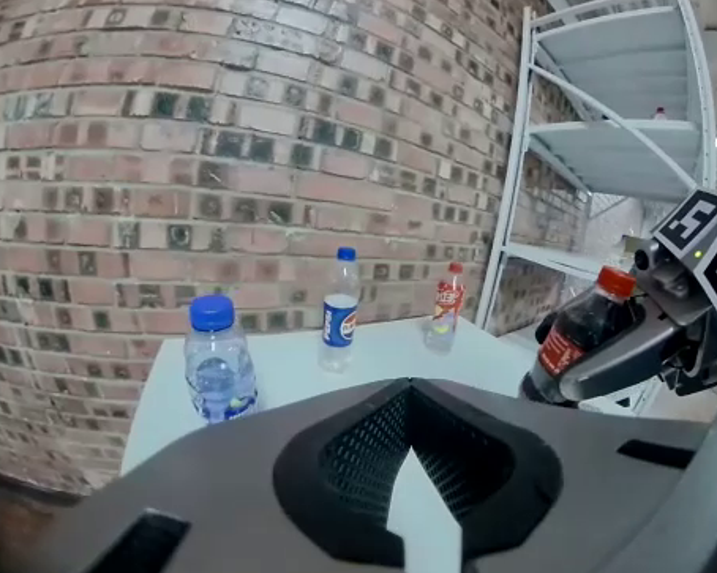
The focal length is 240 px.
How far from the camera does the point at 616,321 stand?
11.9cm

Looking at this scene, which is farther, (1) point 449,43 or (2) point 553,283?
(2) point 553,283

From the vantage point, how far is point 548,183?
0.813 m

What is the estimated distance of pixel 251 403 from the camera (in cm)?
24.4

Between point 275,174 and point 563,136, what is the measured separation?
0.890m

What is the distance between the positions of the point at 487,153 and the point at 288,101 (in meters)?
0.612

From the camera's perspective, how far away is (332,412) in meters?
0.080

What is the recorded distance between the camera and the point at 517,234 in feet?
2.690

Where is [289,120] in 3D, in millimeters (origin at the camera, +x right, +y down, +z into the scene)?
(-154, -328, 420)

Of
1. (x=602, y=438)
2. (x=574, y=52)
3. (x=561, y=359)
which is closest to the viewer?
(x=602, y=438)

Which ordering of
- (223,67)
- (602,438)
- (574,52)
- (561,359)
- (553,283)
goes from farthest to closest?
(553,283) → (574,52) → (223,67) → (561,359) → (602,438)

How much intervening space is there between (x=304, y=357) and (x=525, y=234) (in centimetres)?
96.1

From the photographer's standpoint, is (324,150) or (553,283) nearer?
(324,150)

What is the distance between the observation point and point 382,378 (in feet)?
1.529

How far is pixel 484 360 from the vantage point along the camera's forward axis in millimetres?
528

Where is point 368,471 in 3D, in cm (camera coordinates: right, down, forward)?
(0.1, 6.7, 7.8)

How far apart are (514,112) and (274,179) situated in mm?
847

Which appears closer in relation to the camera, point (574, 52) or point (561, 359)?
point (561, 359)

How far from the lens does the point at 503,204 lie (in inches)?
26.33

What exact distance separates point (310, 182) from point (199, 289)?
32.2 cm

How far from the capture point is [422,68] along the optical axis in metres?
0.454

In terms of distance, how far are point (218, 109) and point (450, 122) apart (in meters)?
0.578

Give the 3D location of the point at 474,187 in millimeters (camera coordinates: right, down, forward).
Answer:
(361, -314, 650)
